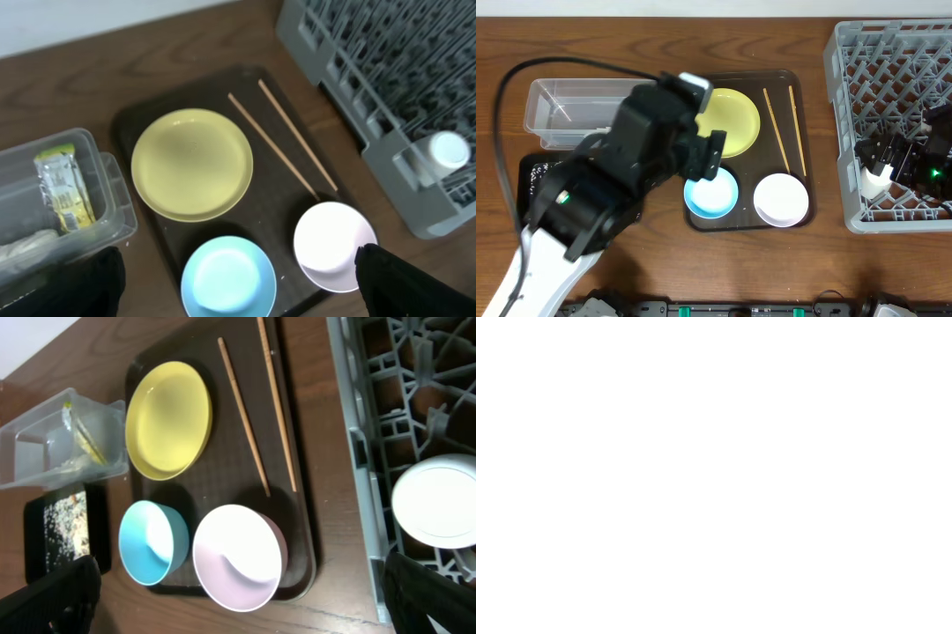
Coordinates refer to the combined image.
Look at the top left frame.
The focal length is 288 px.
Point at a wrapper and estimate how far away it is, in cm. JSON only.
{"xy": [62, 187], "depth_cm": 35.6}
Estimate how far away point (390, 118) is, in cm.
41.3
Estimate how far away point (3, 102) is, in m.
0.468
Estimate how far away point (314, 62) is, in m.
0.512
